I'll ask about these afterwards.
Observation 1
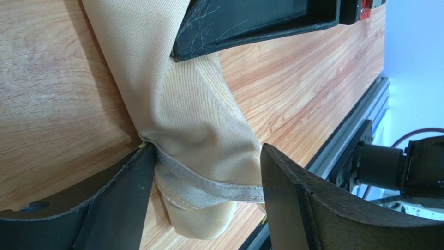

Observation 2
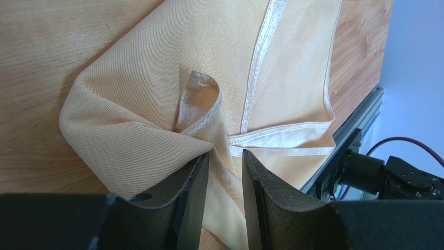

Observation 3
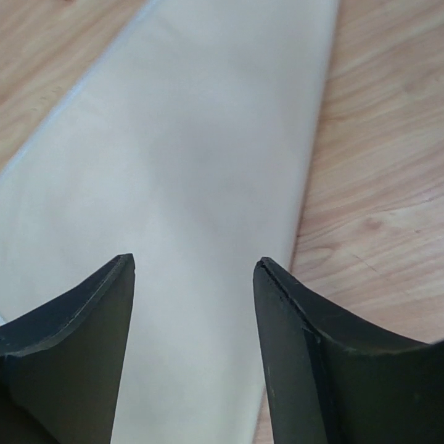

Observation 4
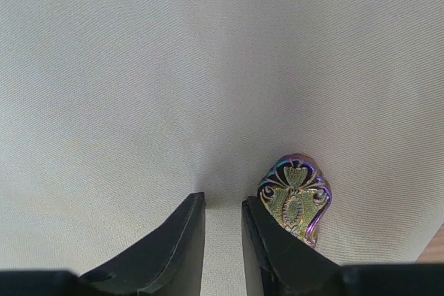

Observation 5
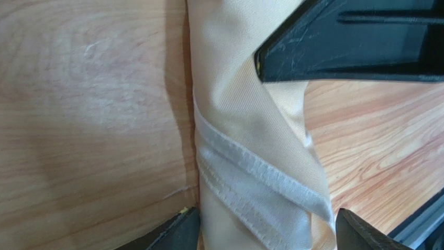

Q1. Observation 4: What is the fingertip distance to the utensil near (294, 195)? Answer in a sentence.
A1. The utensil near (294, 195) is 2.7 centimeters away.

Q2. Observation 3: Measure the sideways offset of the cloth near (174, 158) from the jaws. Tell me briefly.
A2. Approximately 1.4 centimeters left.

